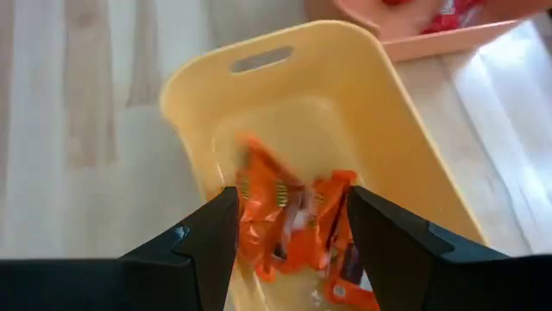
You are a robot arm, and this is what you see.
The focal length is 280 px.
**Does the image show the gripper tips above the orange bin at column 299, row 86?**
no

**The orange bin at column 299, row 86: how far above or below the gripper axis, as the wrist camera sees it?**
2.6 centimeters up

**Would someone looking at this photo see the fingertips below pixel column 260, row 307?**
no

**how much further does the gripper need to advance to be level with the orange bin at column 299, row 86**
approximately 14.5 centimeters

